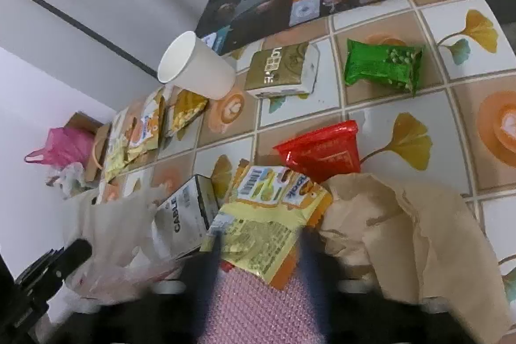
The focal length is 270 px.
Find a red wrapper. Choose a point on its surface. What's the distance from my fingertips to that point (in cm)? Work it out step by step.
Where the fingertips would meet: at (264, 242), depth ≈ 12.9 cm
Red wrapper: at (323, 153), depth ≈ 19.2 cm
Ahead = object depth - fingertip depth = 19.2 - 12.9 = 6.3 cm
Right of the fingertips ≈ 4.3 cm
Down from the fingertips ≈ -4.7 cm
Distance = √(ahead² + right² + down²) = √(6.3² + 4.3² + (-4.7)²) = 9.0 cm
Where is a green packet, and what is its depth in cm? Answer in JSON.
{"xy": [391, 65], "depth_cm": 18.4}
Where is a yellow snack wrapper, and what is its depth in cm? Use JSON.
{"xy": [190, 105], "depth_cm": 32.5}
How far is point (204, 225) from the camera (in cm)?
24.6
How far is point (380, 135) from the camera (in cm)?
18.5
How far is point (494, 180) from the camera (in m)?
0.127
